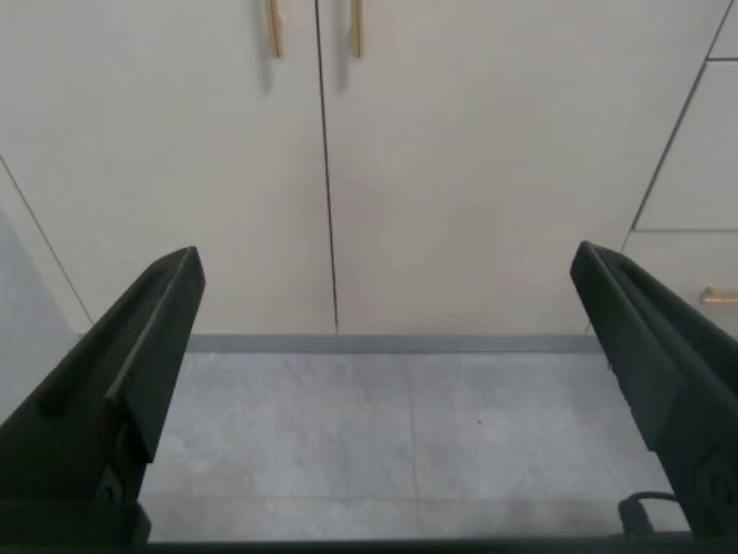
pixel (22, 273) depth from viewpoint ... 66.2 centimetres
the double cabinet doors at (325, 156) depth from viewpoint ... 58.0 centimetres
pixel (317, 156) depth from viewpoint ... 57.9 centimetres
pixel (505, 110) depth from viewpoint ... 54.6 centimetres
